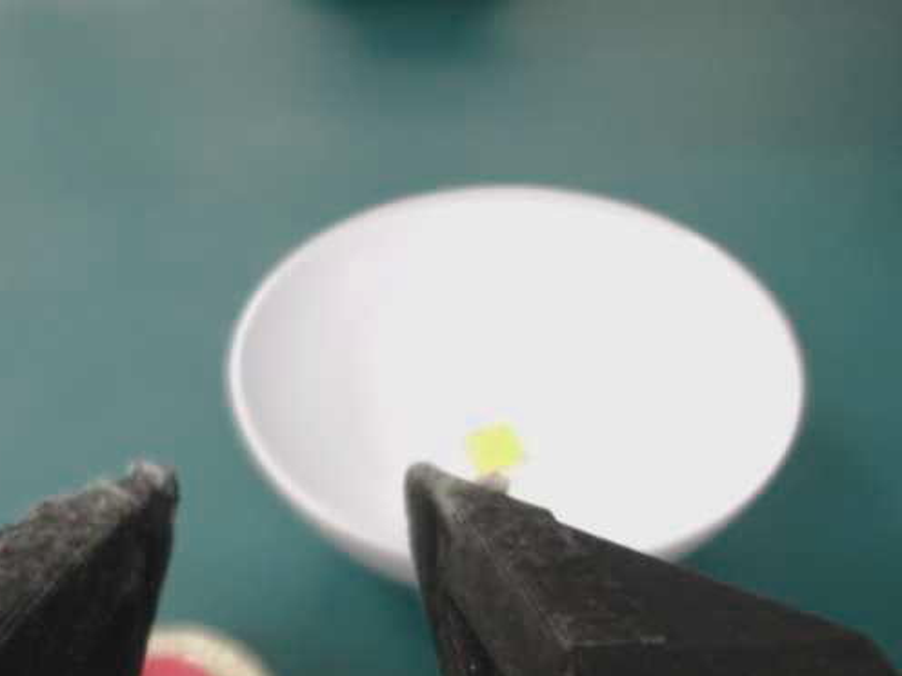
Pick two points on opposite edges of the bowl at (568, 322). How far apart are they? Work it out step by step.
Physical size ≈ 15.3 cm
Edge pixels: (230, 404), (801, 353)
Apparent size = √((801 - 230)² + (404 - 353)²) = 573 px
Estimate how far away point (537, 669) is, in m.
0.10
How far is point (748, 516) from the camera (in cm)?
36.6
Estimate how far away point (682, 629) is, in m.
0.09
